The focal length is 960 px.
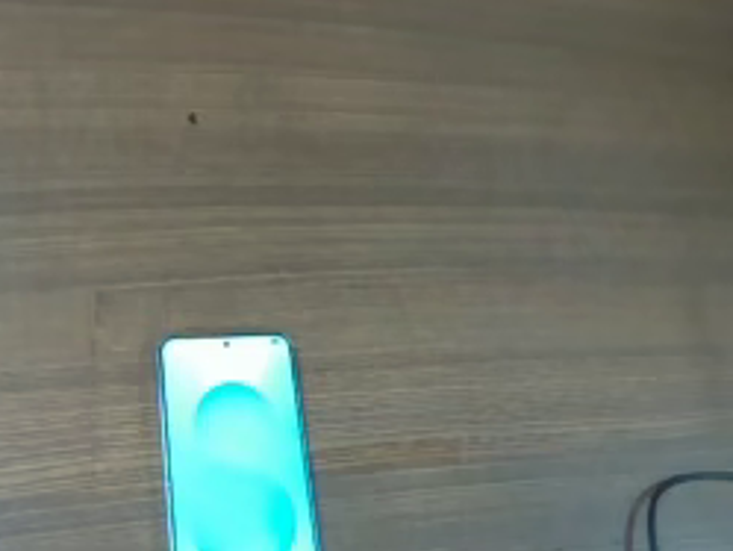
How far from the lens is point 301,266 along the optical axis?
537mm

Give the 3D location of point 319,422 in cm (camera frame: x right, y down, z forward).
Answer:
(-2.4, 7.6, 50.1)

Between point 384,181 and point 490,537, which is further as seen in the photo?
point 384,181

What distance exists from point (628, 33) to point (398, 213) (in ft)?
0.863

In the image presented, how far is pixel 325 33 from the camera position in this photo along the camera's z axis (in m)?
0.612

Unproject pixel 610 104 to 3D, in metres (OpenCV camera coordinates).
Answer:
(0.172, -0.121, 0.667)

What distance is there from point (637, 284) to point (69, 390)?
0.349 meters

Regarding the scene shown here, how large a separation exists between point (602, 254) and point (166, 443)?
299mm

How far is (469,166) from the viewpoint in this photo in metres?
0.603

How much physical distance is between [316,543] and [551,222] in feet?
0.841

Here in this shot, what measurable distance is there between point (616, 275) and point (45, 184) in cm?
34.7

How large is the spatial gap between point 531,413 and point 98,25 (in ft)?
1.112

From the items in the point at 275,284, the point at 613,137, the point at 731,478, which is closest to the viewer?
the point at 275,284

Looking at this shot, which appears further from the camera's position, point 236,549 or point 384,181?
point 384,181

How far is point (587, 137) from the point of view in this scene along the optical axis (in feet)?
2.124

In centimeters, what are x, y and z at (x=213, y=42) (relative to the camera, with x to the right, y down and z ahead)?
(-9.4, -14.3, 58.0)

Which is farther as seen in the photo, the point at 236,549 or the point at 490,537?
the point at 490,537

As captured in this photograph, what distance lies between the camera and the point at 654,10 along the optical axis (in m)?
0.725

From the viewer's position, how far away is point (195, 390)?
479mm

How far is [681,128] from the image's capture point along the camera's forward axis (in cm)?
67.8

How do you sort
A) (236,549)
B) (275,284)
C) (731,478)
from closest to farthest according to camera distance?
1. (236,549)
2. (275,284)
3. (731,478)

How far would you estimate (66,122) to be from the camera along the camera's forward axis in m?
0.528

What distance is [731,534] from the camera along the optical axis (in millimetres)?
553
